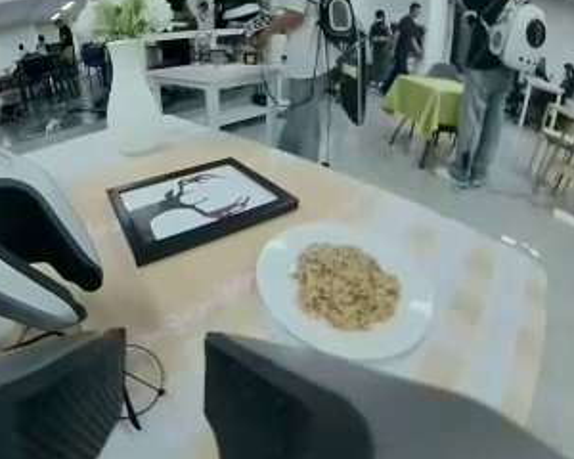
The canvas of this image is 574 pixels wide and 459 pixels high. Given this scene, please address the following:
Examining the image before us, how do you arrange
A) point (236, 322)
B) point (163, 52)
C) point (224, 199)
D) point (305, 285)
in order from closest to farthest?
point (236, 322) → point (305, 285) → point (224, 199) → point (163, 52)

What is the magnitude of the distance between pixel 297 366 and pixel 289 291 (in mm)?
174

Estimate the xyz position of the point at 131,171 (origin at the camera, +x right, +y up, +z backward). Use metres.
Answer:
(-0.243, 0.091, -0.402)

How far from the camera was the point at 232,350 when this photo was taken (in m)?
0.09

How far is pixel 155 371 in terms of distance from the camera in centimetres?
17.8

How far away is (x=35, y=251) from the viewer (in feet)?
0.45

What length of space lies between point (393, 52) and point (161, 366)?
234.85 inches

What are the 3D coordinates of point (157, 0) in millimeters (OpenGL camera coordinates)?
(-174, 361, -333)

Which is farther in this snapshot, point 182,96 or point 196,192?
point 182,96

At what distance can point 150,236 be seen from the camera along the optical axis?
0.27 m

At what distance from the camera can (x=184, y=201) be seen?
1.096 ft

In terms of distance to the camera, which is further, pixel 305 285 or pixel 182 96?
pixel 182 96

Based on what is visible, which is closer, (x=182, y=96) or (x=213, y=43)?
(x=213, y=43)

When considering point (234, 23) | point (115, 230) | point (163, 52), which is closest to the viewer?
point (115, 230)

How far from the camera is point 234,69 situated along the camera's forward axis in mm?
1706

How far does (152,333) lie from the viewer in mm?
200

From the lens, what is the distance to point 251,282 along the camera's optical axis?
0.26 meters

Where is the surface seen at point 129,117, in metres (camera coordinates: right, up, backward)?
(-0.262, 0.195, -0.416)

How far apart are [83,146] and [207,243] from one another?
417 millimetres

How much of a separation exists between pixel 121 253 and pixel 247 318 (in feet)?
0.48

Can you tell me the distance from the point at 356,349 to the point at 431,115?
8.190 feet

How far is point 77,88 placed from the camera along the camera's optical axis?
271.8cm

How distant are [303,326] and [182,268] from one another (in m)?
0.12
